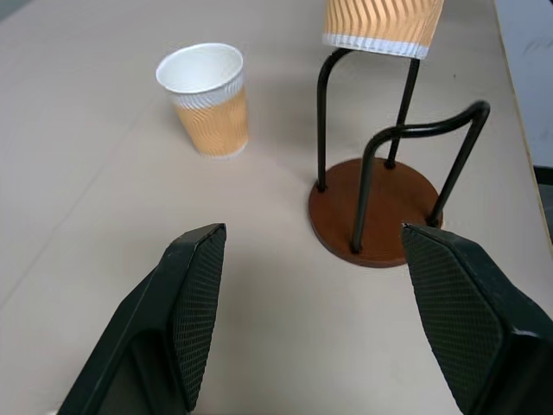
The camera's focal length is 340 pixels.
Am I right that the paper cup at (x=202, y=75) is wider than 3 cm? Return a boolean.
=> true
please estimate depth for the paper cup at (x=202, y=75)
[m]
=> 0.318 m
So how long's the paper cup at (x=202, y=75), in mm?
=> 101 mm
